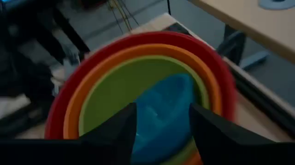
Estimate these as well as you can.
Operator: my fingertips and the green bowl at pixel x=115, y=87: how far apart? (in cm) Answer in a sentence.
Robot: The gap between the jaw tips and the green bowl at pixel x=115, y=87 is about 18.1 centimetres.
Operator: How far does the arm still need to advance before the fingertips are even with the orange bowl at pixel x=152, y=49? (in cm) Answer in a sentence.
Robot: The forward offset of the orange bowl at pixel x=152, y=49 from the gripper's fingertips along the gripper's axis is 18.0 centimetres.
Operator: The gripper needs to line up with the orange bowl at pixel x=152, y=49; what side-to-side move does that take? (in cm) Answer in a sentence.
Robot: Relative to the jaws, the side-to-side position of the orange bowl at pixel x=152, y=49 is 0.3 centimetres to the left.
Operator: Please report the up or down distance, in the wrist camera image, between the gripper's pointing line and the orange bowl at pixel x=152, y=49. (in cm) Answer in a sentence.
Robot: In the wrist camera image, the vertical offset of the orange bowl at pixel x=152, y=49 from the gripper's pointing line is 1.7 centimetres up.
